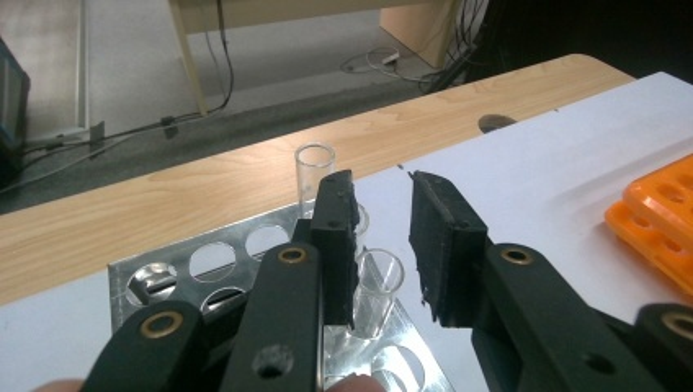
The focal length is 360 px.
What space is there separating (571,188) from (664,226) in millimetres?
82

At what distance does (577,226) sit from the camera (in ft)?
0.87

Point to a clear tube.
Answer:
(376, 293)

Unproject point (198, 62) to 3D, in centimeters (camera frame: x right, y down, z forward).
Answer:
(-74.0, -66.9, 177.3)

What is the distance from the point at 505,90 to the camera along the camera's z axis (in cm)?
43.1

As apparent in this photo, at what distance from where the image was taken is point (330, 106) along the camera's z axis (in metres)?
1.56

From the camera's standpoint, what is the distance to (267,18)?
4.388 feet

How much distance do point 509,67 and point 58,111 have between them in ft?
5.99

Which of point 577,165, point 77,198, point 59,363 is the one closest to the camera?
point 59,363

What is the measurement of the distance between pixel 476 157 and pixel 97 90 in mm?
1821

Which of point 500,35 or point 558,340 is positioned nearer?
point 558,340

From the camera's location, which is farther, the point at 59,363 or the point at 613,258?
the point at 613,258

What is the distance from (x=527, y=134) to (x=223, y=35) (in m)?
1.23

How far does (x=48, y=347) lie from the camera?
0.19 m

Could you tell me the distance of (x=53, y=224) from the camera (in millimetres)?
267

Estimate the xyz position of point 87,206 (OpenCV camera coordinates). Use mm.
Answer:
(-206, 8, 281)

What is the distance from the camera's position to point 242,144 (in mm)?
1368

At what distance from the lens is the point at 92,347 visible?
19.2cm
